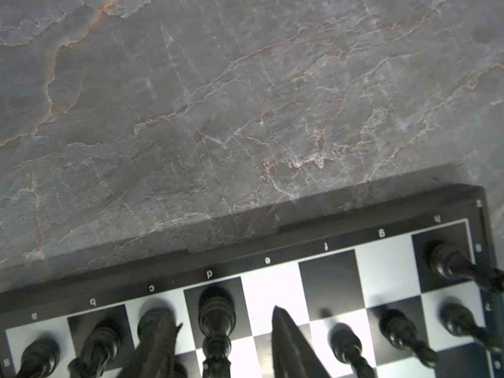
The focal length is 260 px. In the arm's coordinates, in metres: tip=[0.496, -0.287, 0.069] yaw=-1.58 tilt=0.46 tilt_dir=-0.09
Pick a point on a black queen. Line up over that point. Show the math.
Black queen: at (216, 311)
Where the gripper would land: (219, 274)
Offset right in the image ≈ -0.002 m
Offset up in the image ≈ -0.015 m
Image right, in the arm's axes = (cos(yaw), sin(yaw)) = (cos(-1.58), sin(-1.58)) = (-0.009, -1.000)
Image up, in the arm's axes = (-sin(yaw), cos(yaw)) = (1.000, -0.009)
Move = offset right × image right + offset up × image up = -0.002 × (-0.009, -1.000) + (-0.015) × (1.000, -0.009) = (-0.015, 0.002) m
Target = tip + move = (0.496, -0.287) + (-0.015, 0.002) = (0.481, -0.285) m
Distance to move = √((-0.015)² + 0.002²) = 0.015 m
Lined up to begin with (within 0.02 m)? 0.015 < 0.02, so yes
